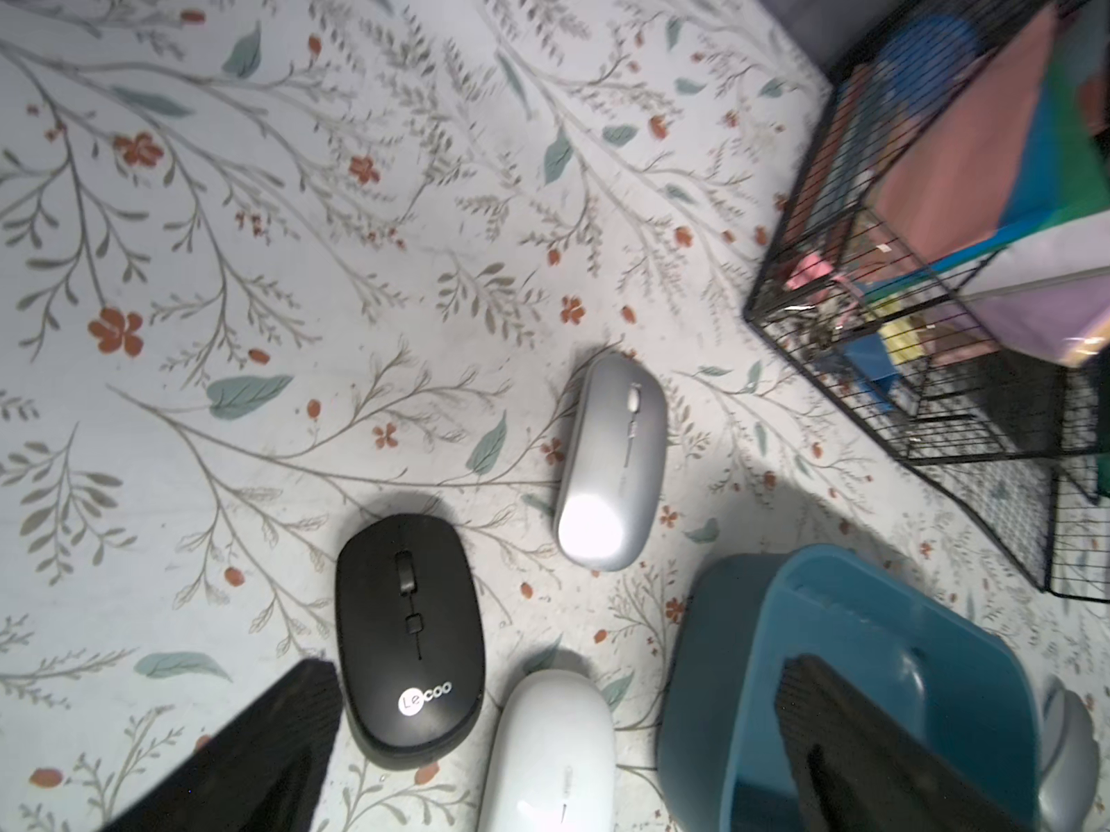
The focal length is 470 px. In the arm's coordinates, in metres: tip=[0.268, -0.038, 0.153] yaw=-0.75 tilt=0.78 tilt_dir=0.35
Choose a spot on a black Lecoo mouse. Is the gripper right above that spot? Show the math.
Black Lecoo mouse: at (411, 632)
Going straight down, the gripper lands at: (439, 595)
Error right in the image ≈ -0.012 m
Error up in the image ≈ -0.012 m
Image right, in the arm's axes = (cos(yaw), sin(yaw)) = (cos(-0.75), sin(-0.75)) = (0.732, -0.682)
Image up, in the arm's axes = (-sin(yaw), cos(yaw)) = (0.682, 0.732)
Move = error right · image right + error up · image up = -0.012 · (0.732, -0.682) + (-0.012) · (0.682, 0.732) = (-0.017, -0.001) m
New position = tip + move = (0.268, -0.038) + (-0.017, -0.001) = (0.251, -0.039) m
Distance to move = √((-0.017)² + (-0.001)²) = 0.017 m
Lined up (within 0.02 m)? 0.017 < 0.02, so yes
